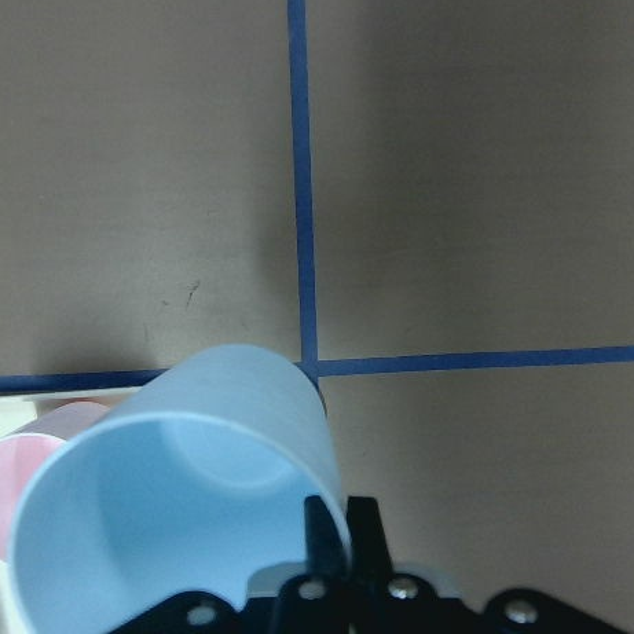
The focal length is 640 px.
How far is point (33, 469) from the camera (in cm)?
37.1
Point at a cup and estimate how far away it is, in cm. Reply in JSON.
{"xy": [179, 495], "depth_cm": 20.3}
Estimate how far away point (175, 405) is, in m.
0.146
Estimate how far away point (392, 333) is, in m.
0.389
